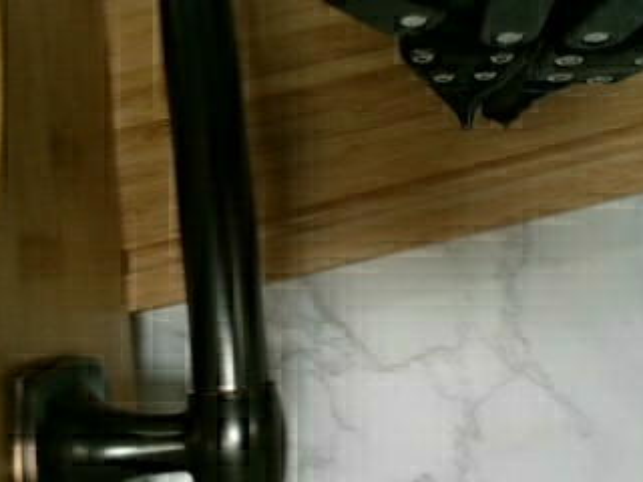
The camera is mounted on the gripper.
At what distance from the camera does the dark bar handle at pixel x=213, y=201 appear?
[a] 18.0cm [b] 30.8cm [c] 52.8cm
a
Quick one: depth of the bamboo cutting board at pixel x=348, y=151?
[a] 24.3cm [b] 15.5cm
a
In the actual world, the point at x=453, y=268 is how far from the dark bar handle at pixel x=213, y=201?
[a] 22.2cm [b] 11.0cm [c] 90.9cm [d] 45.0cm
b
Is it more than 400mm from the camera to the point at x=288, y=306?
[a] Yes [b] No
b
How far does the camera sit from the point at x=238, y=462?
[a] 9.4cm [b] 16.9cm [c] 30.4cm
b
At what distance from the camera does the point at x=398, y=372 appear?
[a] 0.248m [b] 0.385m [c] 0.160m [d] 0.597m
a
